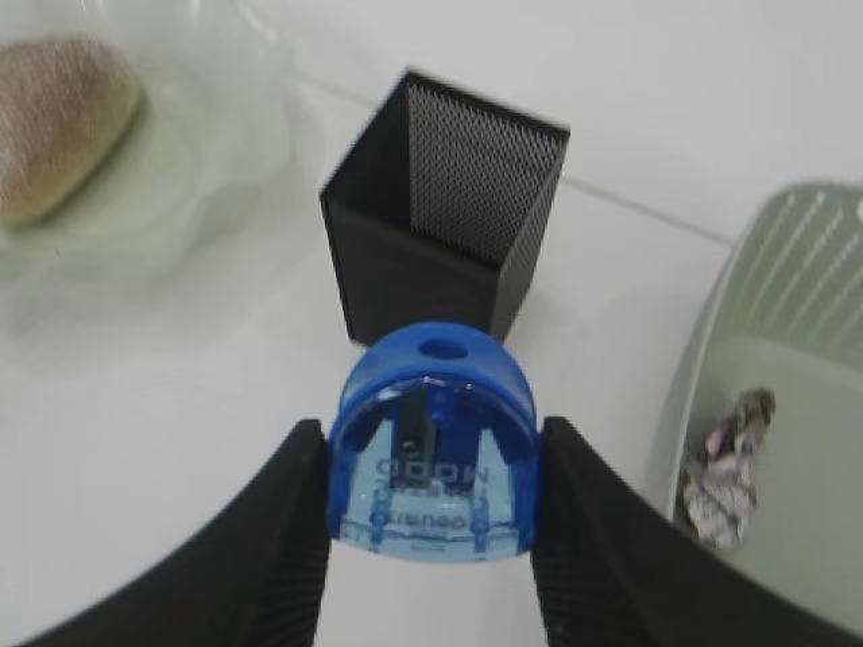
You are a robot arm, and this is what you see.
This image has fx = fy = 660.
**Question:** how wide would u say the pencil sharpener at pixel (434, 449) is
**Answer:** 3.4 centimeters

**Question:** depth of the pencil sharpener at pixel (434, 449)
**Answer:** 10.9 centimeters

